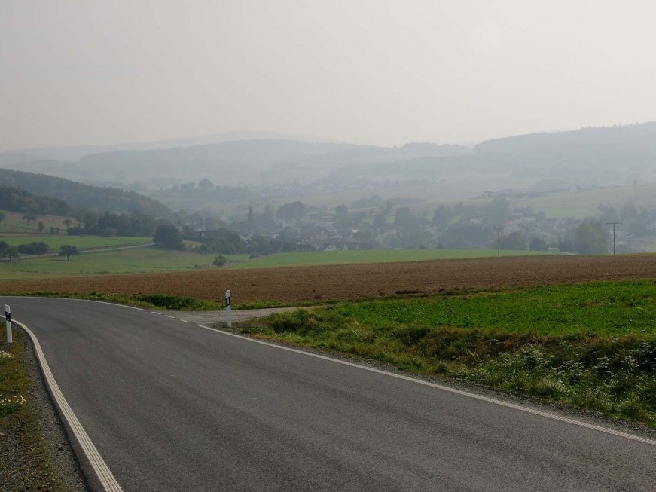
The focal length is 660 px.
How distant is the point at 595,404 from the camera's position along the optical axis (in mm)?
9590

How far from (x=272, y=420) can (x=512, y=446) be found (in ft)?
10.5

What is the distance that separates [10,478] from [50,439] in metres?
1.40

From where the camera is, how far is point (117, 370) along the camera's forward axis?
542 inches

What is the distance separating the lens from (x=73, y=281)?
6810 cm

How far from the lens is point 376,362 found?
13.7 meters

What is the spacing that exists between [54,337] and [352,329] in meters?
9.52

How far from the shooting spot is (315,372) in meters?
12.4

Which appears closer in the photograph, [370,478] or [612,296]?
[370,478]

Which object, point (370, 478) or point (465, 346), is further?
point (465, 346)

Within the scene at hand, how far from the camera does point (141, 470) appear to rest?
7274mm

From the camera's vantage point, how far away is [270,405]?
32.2ft

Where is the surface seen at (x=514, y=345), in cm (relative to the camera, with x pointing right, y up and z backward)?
(401, -214, -1428)

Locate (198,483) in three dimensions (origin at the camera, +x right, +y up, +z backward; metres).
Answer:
(-1.32, -2.42, -6.73)

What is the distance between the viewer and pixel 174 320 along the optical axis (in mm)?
23835

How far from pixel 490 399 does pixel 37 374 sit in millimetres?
9812

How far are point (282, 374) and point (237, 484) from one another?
5709 millimetres

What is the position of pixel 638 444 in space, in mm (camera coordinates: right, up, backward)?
(3385, -2170, -7268)

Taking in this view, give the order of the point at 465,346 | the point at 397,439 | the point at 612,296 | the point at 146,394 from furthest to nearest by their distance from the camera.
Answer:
the point at 612,296 > the point at 465,346 > the point at 146,394 > the point at 397,439

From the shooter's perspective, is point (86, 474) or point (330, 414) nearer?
point (86, 474)

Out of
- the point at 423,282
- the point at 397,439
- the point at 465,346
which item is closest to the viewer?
the point at 397,439

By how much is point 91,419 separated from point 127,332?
11.2m

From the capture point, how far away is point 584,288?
28868mm
